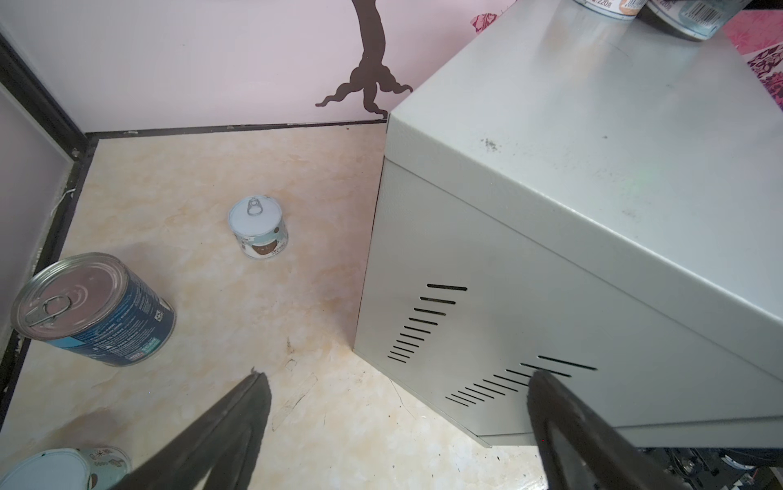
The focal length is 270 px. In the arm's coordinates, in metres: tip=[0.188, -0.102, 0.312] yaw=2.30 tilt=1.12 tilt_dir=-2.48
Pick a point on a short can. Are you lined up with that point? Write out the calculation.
Short can: pixel (85, 307)
Where the gripper would land if lowered straight down: (359, 437)
Error right in the image: about -0.277 m
Error up in the image: about 0.093 m
Image right, in the arm's axes = (cos(yaw), sin(yaw)) = (cos(2.30), sin(2.30)) = (-0.666, 0.746)
Image up, in the arm's axes = (-sin(yaw), cos(yaw)) = (-0.746, -0.666)
Move = error right * image right + error up * image up = -0.277 * (-0.666, 0.746) + 0.093 * (-0.746, -0.666) = (0.115, -0.269) m
Target = tip + move = (0.188, -0.102) + (0.115, -0.269) = (0.303, -0.371) m
Distance to move = sqrt(0.115^2 + (-0.269)^2) = 0.293 m
Lined up (within 0.02 m)? 0.293 >= 0.02, so no
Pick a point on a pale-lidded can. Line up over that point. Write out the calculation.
Pale-lidded can: pixel (94, 468)
Where the gripper would land if lowered straight down: (359, 437)
Error right in the image: about -0.238 m
Error up in the image: about -0.023 m
Image right, in the arm's axes = (cos(yaw), sin(yaw)) = (cos(2.30), sin(2.30)) = (-0.666, 0.746)
Image up, in the arm's axes = (-sin(yaw), cos(yaw)) = (-0.746, -0.666)
Move = error right * image right + error up * image up = -0.238 * (-0.666, 0.746) + (-0.023) * (-0.746, -0.666) = (0.176, -0.162) m
Target = tip + move = (0.188, -0.102) + (0.176, -0.162) = (0.364, -0.264) m
Distance to move = sqrt(0.176^2 + (-0.162)^2) = 0.239 m
Lined up to begin with (within 0.02 m)? 0.239 >= 0.02, so no
